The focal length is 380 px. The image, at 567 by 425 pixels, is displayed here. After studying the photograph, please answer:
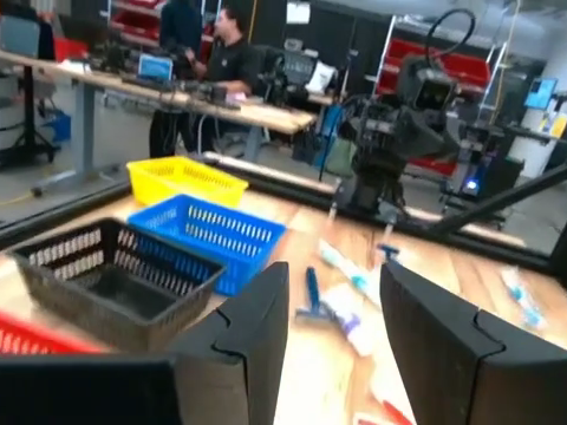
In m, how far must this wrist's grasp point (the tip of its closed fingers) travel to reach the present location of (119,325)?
0.248

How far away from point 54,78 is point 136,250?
328.3 centimetres

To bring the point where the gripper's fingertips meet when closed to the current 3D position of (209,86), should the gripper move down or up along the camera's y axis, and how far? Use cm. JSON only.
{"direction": "up", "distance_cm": 77.4}

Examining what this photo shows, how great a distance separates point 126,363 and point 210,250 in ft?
1.223

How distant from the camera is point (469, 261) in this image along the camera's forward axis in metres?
0.644

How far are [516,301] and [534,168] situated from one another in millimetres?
3529

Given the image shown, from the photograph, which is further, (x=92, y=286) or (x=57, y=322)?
(x=92, y=286)

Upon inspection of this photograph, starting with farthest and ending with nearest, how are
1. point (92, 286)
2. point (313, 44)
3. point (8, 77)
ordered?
point (313, 44), point (8, 77), point (92, 286)

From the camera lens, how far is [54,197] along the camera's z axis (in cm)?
256.8

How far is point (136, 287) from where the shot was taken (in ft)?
1.322

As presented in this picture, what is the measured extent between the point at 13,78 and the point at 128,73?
940 millimetres

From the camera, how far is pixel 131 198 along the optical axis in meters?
0.608

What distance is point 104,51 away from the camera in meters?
2.447

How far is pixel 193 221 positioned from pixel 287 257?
13.7 cm

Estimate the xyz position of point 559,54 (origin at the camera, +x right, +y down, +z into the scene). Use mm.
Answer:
(2709, -1550, 3604)

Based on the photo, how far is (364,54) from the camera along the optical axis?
3.723 meters

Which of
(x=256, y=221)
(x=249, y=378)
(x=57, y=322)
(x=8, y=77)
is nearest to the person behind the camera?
(x=249, y=378)

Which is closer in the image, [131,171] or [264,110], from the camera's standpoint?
[131,171]

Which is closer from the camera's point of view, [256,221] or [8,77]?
[256,221]

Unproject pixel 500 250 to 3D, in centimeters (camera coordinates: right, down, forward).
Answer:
(39.7, 7.0, 67.7)

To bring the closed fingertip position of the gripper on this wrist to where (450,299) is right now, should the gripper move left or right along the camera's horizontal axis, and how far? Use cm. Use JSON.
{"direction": "right", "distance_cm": 1.9}

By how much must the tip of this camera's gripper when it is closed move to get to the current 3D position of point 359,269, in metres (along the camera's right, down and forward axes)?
(0.088, 0.058, 0.405)

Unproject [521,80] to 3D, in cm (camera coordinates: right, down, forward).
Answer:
(232.1, -128.5, 360.2)

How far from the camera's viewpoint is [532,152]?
133.25 inches

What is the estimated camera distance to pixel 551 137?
328.1 cm

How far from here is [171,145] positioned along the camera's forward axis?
8.178ft

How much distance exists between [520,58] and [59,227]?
4.431 metres
